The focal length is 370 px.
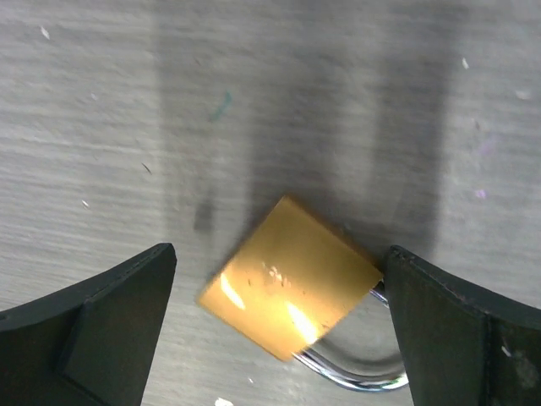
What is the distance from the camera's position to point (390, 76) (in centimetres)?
12.2

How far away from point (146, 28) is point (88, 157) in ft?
0.198

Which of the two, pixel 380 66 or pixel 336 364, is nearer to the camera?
pixel 380 66

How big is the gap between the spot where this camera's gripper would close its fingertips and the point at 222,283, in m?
0.026

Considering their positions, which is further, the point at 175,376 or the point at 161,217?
the point at 175,376

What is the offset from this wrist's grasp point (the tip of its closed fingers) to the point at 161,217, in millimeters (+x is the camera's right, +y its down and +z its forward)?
(-50, -13, 14)

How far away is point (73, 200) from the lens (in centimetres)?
16.9

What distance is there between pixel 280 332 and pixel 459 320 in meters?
0.085

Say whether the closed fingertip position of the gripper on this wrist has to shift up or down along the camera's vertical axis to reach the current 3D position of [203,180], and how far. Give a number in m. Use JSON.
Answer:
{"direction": "up", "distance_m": 0.029}

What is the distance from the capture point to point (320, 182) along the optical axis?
0.142 meters

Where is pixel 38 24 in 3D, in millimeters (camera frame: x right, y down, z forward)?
(-87, -67, 140)

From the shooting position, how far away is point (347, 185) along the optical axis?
0.460 ft

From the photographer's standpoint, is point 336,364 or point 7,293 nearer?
point 336,364

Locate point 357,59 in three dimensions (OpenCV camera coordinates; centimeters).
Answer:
(2.9, -4.8, 12.3)

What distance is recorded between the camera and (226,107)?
0.138 meters

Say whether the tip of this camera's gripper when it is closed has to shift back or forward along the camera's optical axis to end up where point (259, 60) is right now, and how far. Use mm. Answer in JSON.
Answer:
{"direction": "back", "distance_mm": 20}

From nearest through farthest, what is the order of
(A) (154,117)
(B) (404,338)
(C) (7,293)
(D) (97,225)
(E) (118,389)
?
(E) (118,389), (B) (404,338), (A) (154,117), (D) (97,225), (C) (7,293)

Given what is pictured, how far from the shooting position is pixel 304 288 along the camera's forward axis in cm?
14.5

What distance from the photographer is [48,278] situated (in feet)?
0.629

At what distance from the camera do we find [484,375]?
0.237 ft

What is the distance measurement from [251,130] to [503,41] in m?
0.088

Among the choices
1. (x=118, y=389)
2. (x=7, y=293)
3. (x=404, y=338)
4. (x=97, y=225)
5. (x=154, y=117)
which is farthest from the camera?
(x=7, y=293)

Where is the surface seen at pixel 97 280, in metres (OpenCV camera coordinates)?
(-0.048, 0.021, 0.102)

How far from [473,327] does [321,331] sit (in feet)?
0.264

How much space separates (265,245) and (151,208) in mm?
55

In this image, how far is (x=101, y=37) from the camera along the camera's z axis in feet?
0.450

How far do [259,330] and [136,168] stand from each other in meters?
0.086
